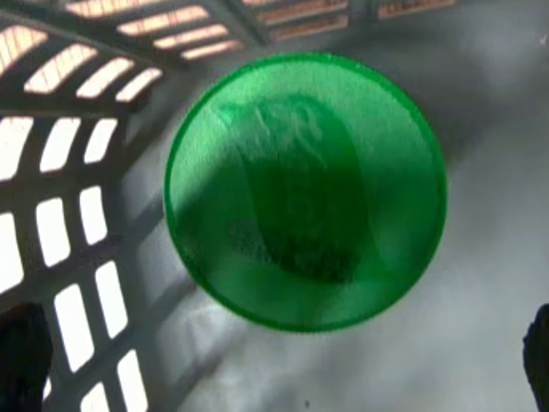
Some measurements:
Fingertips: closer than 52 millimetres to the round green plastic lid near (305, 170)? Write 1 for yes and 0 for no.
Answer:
1
